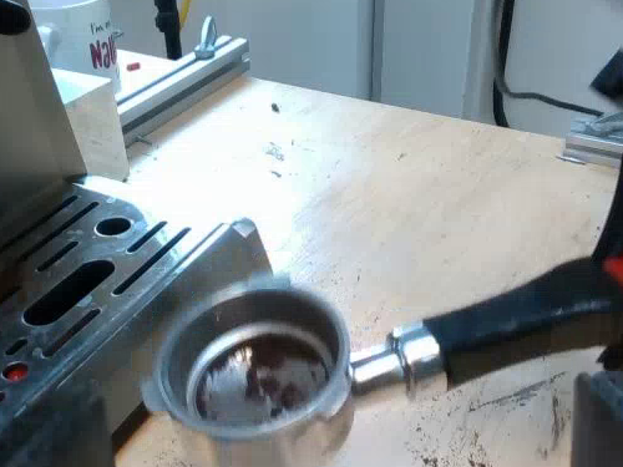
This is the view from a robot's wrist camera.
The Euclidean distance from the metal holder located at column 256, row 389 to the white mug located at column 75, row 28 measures 18.3 in.
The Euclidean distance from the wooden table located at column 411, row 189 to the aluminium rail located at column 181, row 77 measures 9.6 in.
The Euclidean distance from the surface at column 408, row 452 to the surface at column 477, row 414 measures 1.8 in.
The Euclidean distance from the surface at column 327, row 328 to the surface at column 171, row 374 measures 2.3 in.
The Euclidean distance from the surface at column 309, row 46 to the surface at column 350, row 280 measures 50.4 in.
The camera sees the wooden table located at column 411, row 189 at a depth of 22.4 in.
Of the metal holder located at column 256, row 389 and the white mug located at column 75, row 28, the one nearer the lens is the metal holder.
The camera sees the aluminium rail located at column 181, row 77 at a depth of 26.8 in.
